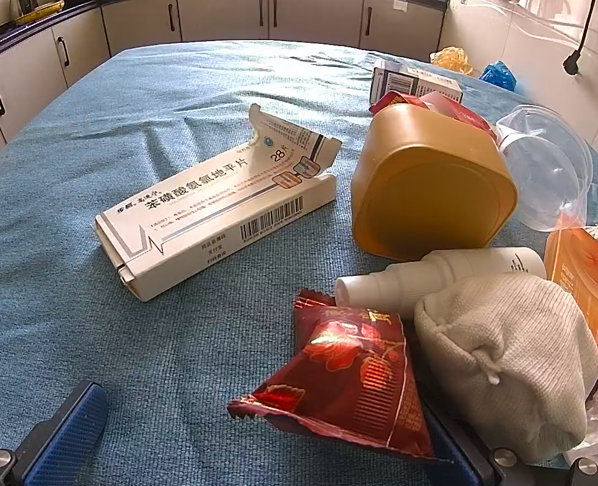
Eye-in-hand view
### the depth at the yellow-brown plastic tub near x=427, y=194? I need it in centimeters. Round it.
12 centimeters.

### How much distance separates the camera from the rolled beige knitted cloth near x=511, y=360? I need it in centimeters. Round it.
7 centimeters.

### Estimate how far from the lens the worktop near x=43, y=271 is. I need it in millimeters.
129 millimeters.

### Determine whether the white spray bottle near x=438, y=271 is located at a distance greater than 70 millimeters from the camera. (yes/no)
Yes.

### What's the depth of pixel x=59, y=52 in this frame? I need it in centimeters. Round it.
88 centimeters.

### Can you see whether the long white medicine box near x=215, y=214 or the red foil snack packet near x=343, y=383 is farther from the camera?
The long white medicine box.

